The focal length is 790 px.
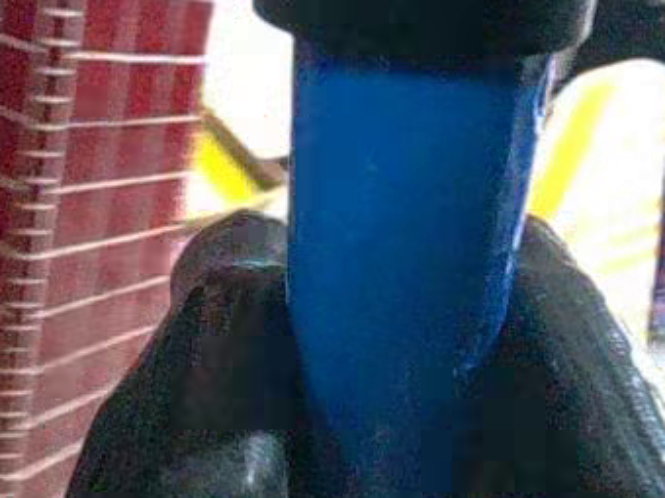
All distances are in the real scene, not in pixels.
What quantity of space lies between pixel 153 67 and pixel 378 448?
21.99 inches

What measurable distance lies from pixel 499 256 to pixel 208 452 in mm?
27

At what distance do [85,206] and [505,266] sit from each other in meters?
0.556

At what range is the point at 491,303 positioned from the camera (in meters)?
0.066

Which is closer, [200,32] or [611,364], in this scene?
[611,364]

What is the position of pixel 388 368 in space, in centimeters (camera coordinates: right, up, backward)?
(0.4, -1.0, -6.5)

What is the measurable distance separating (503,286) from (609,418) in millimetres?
13

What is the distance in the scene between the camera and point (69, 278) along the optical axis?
1.969 feet

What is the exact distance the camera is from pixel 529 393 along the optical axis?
66 mm

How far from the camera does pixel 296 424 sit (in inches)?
2.86

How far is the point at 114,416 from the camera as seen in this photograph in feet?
0.205

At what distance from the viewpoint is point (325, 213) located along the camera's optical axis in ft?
0.201

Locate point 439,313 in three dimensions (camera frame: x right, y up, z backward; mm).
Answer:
(8, -5, -63)

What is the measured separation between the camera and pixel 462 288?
6.3cm

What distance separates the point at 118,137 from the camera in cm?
58.7

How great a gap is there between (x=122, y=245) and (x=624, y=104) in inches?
30.10

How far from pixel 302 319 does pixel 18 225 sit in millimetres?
531

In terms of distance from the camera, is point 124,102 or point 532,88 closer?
point 532,88

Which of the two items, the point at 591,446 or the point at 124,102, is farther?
the point at 124,102

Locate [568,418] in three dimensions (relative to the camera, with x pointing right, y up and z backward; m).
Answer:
(0.018, -0.013, -0.062)

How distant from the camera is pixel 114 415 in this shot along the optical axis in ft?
0.206
